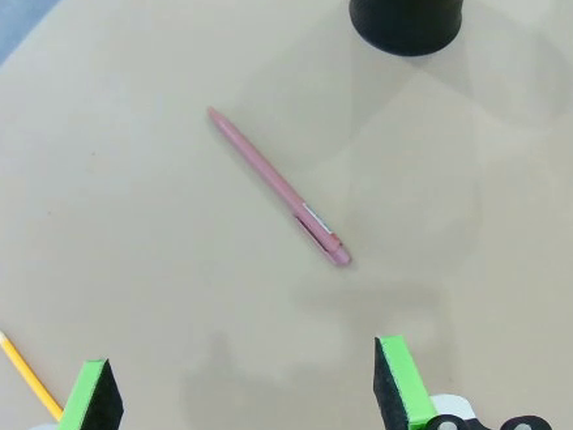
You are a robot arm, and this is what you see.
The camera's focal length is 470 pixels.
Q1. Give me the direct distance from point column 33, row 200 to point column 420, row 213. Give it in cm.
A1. 28.8 cm.

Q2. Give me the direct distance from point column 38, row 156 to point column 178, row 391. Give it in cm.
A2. 22.0 cm.

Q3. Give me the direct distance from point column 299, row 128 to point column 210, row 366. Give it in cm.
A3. 16.5 cm.

